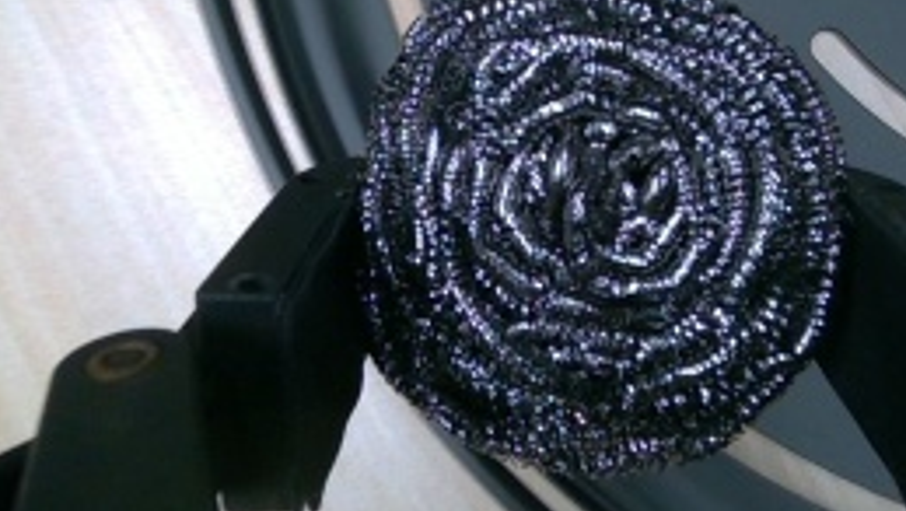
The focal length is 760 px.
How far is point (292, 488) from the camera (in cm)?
6.3
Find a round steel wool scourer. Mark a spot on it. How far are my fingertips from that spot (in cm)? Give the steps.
Where the fingertips would meet: at (572, 212), depth ≈ 11.2 cm
Round steel wool scourer: at (603, 190), depth ≈ 6.7 cm
Ahead = object depth − fingertip depth = 6.7 − 11.2 = -4.5 cm
Right of the fingertips ≈ -0.1 cm
Down from the fingertips ≈ -0.5 cm
Total distance = √(ahead² + right² + down²) = √((-4.5)² + (-0.1)² + (-0.5)²) = 4.5 cm
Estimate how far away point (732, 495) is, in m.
0.166
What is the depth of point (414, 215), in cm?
7.0
